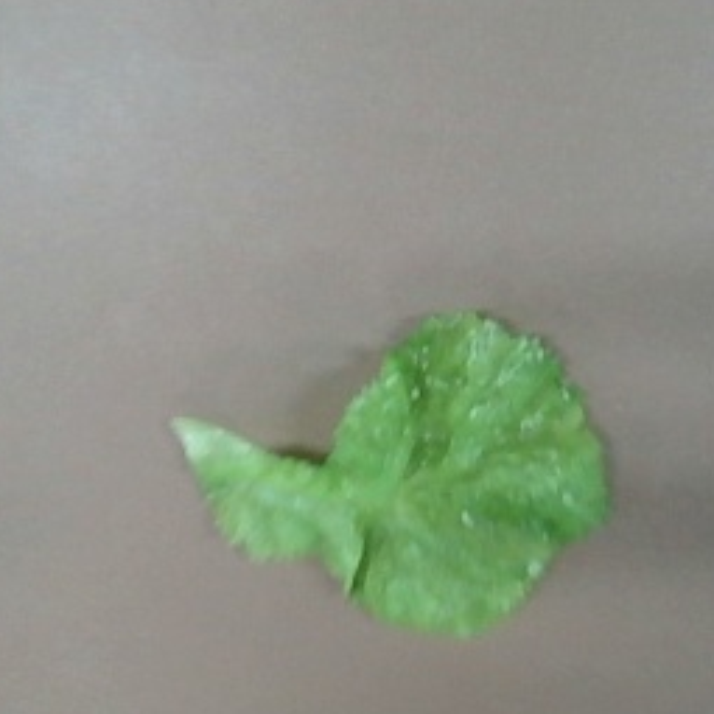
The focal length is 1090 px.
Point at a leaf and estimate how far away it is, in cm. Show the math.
Pixel: (460, 477)
Edge pixels: (254, 556), (586, 421)
Size in pixels = √((586 - 254)² + (556 - 421)²) = 358 px
True size ≈ 14.4 cm
Depth = focal length × true size / size in pixels = 1090 × 14.4 / 358 = 43.8 cm
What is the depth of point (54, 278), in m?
0.431
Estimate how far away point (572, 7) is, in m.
0.398
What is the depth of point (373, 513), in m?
0.433
